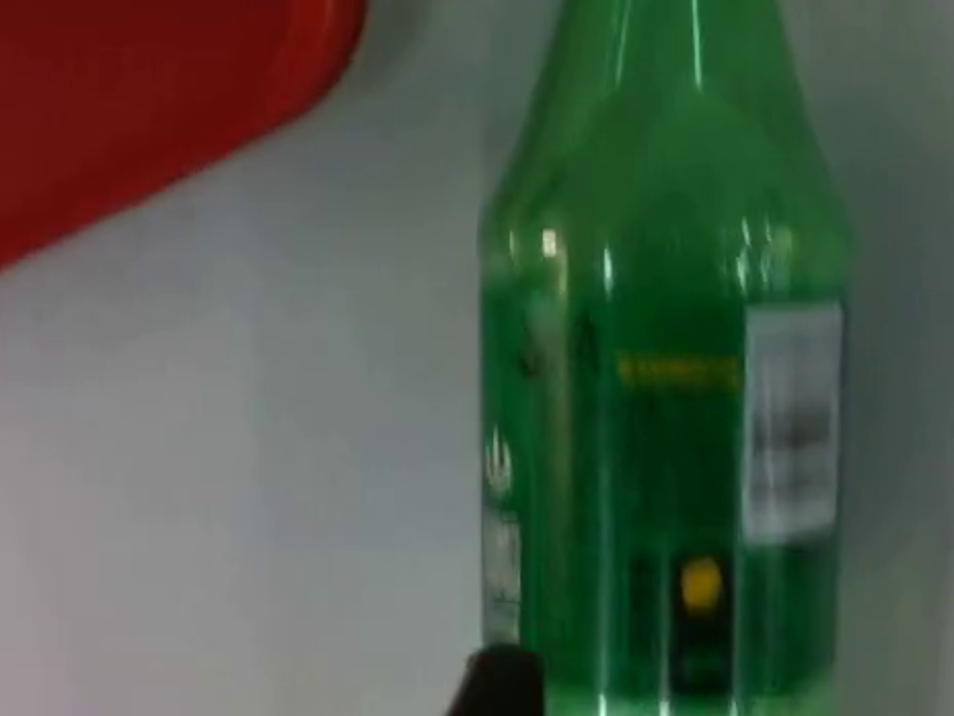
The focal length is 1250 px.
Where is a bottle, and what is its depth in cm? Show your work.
Location: (665, 237)
Edges: (482, 355), (841, 355)
Size in the image = 841 − 482 = 359 px
Actual size ≈ 5.9 cm
Distance = focal length × actual size / size in the image = 1250 × 5.9 / 359 = 20.5 cm
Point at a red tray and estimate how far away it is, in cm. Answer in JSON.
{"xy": [89, 27], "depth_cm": 24.5}
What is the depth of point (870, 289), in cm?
24.6
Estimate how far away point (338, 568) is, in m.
0.26
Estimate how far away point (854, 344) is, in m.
0.25
